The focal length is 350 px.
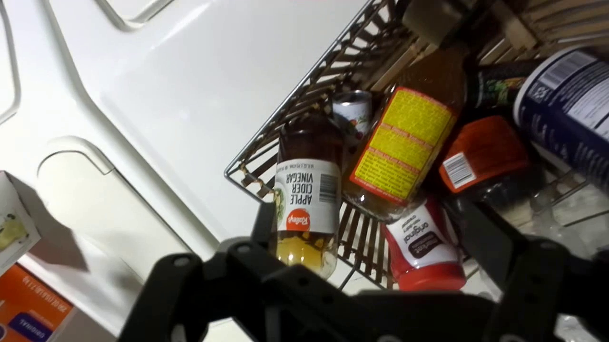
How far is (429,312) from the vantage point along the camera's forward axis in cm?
8.9

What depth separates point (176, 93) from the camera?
1.344ft

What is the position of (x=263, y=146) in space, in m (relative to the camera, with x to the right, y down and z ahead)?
(-0.043, -0.026, 0.345)

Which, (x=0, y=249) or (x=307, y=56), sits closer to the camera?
(x=307, y=56)

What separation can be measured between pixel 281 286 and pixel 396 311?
0.030 meters

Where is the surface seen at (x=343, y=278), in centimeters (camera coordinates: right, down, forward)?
(5.5, 16.0, 52.8)

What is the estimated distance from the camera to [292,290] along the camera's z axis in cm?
8.7

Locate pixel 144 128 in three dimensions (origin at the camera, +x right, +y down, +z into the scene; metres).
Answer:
(-0.200, -0.055, 0.431)

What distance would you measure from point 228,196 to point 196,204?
49mm

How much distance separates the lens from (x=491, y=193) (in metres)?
0.322

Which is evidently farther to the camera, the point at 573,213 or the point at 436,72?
the point at 573,213

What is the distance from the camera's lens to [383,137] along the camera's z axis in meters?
0.314

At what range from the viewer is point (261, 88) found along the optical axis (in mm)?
396

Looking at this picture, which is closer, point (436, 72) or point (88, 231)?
point (436, 72)

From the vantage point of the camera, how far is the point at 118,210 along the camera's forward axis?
0.482m

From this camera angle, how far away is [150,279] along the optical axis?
9.9 centimetres

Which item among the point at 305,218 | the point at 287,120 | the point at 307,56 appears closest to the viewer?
the point at 305,218

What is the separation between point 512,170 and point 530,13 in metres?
0.145

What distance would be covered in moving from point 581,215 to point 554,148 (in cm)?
20.8

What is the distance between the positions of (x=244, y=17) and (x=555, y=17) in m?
0.296

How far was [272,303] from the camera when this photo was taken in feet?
0.303

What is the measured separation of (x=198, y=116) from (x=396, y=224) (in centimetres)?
26.0

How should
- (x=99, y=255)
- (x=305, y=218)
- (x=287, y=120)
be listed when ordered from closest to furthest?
(x=305, y=218) → (x=287, y=120) → (x=99, y=255)
